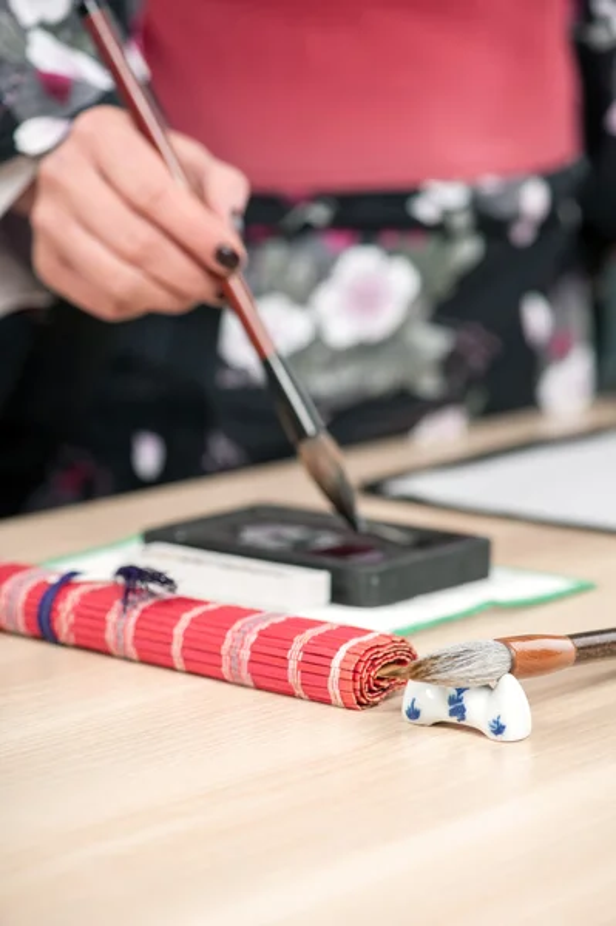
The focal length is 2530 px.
The actual distance between the spot at pixel column 2, row 360 and the white paper sheet at pixel column 303, row 605 is close to 51 cm.
The camera sees the white paper sheet at pixel column 303, row 605 at a depth of 120 cm.
The distance between the lens and the brush bristles at pixel column 463, row 665 is 105 cm.
The range from the camera to the blue thread on bamboo mat at pixel column 50, row 607 is 120 cm.
Of the spot at pixel column 341, row 17 and the spot at pixel column 155, row 635, the shallower in depth is the spot at pixel column 155, row 635.
Relative to the camera, the spot at pixel column 2, row 360 sits at a depth of 165 cm.
In this image, the depth of the spot at pixel column 220, row 50 is roughly 169 cm.
